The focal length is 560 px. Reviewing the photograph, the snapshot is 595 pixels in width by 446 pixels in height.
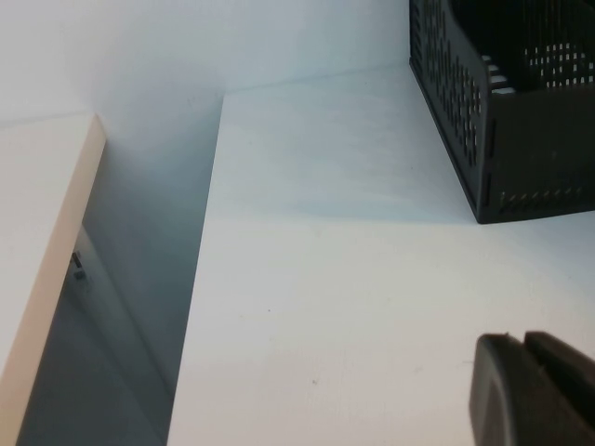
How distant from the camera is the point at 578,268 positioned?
0.347 meters

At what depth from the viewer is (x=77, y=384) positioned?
2.570 feet

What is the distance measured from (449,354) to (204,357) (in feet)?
0.468

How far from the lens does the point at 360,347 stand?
328 mm

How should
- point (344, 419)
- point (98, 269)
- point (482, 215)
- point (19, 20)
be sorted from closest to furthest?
1. point (344, 419)
2. point (482, 215)
3. point (19, 20)
4. point (98, 269)

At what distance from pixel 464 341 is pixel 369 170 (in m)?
0.176

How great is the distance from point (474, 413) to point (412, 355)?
0.211 metres

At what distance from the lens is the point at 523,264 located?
0.356 meters

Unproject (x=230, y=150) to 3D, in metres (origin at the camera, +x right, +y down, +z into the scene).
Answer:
(-0.057, -0.072, 0.503)

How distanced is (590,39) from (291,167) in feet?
0.852

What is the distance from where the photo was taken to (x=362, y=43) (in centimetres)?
55.6

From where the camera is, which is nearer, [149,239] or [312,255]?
[312,255]

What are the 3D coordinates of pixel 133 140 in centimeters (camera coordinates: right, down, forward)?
(-17.3, -9.7, 60.8)

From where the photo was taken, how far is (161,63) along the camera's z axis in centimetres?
55.5

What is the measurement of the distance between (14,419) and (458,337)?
0.271 m

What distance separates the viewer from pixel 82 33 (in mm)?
531

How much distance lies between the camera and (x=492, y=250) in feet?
1.210

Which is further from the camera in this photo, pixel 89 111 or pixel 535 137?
pixel 89 111

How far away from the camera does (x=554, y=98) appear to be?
0.317 metres

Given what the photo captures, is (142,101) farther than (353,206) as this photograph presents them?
Yes

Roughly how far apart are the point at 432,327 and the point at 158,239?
0.450 m

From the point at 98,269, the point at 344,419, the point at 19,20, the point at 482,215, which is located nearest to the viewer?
the point at 344,419

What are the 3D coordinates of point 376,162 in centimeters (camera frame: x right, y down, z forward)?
(6.8, -5.6, 45.9)
